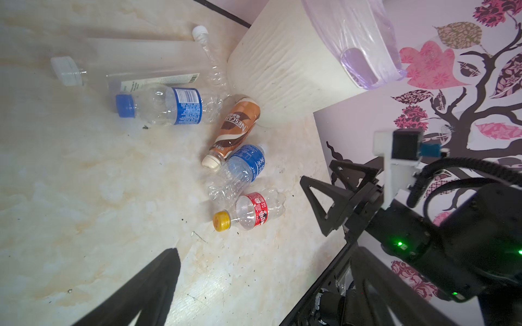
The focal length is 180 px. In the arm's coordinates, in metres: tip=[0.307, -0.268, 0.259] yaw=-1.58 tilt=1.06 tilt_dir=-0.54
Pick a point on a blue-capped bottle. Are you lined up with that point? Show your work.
Blue-capped bottle: pixel (164, 104)
Where the gripper would land if it went straight down: (147, 243)
Gap right in the picture: about -0.027 m, after correcting for the viewing angle (in raw pixels, the point is right of the landing spot)
Gap up in the picture: about 0.185 m
Picture right, in the arm's axes = (cos(yaw), sin(yaw)) = (cos(-1.58), sin(-1.58)) = (-0.009, -1.000)
Picture up, in the arm's axes = (-sin(yaw), cos(yaw)) = (1.000, -0.009)
Move = gap right * picture right + gap up * picture up = -0.027 * (-0.009, -1.000) + 0.185 * (1.000, -0.009) = (0.185, 0.025) m
New position = tip + move = (0.307, -0.268) + (0.185, 0.025) = (0.492, -0.243) m
Distance to move = sqrt(0.185^2 + 0.025^2) = 0.187 m
Lined up (within 0.02 m)? 0.187 >= 0.02, so no
